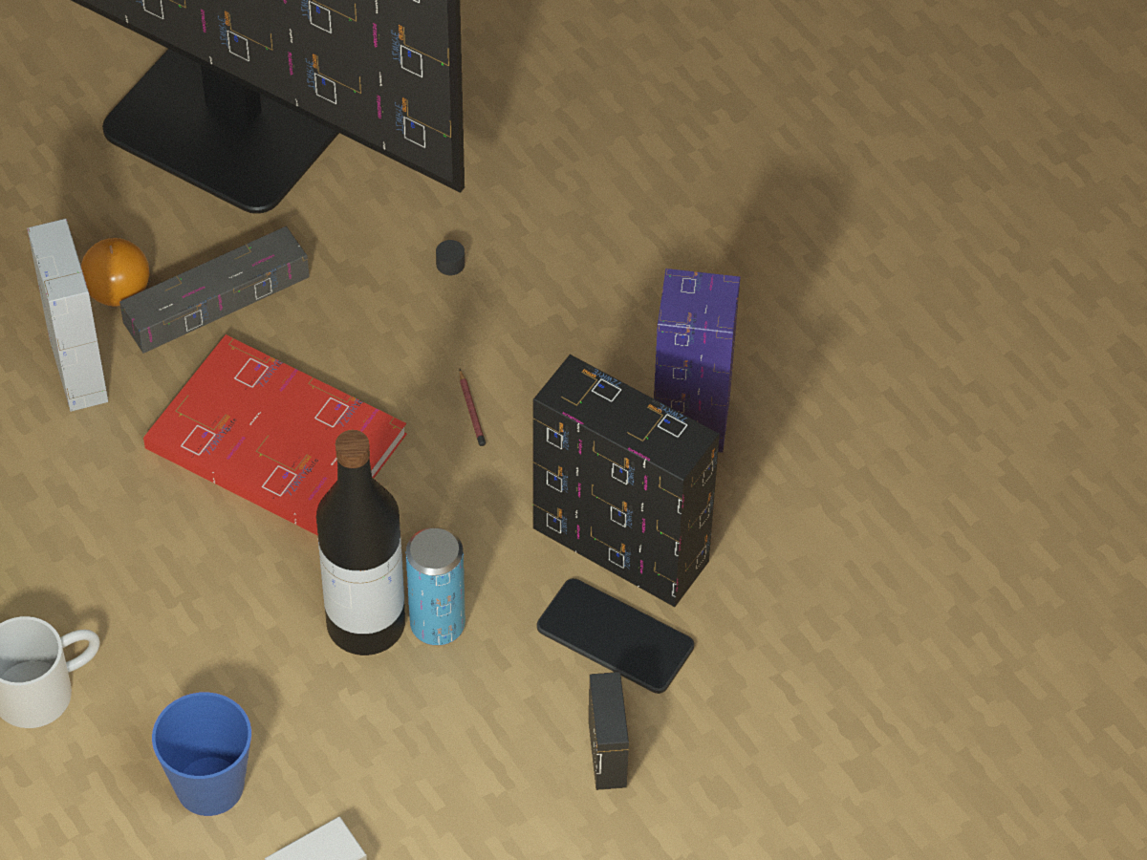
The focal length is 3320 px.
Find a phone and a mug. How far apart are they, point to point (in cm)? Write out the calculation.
Phone: at (616, 635), depth ≈ 316.9 cm
Mug: at (37, 670), depth ≈ 314.5 cm
Difference in the image plane ≈ 54.9 cm
Depth difference = 316.9 - 314.5 = 2.4 cm
Straight-line distance = sqrt(difference in the image plane^2 + depth difference^2) = sqrt(54.9^2 + 2.4^2) = 55.0 cm
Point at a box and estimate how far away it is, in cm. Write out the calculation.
Position in the image: (68, 314)
Edges: (46, 319), (91, 310)
Size in pixels = sqrt((91 - 46)^2 + (319 - 310)^2) = 46 px
Actual size ≈ 4.4 cm
Depth = focal length * actual size / size in pixels = 3320 * 4.4 / 46 = 317.6 cm
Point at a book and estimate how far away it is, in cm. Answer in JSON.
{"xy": [267, 431], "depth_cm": 328.7}
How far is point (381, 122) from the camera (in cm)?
335.4
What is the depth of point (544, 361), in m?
3.363
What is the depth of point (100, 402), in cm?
332.5
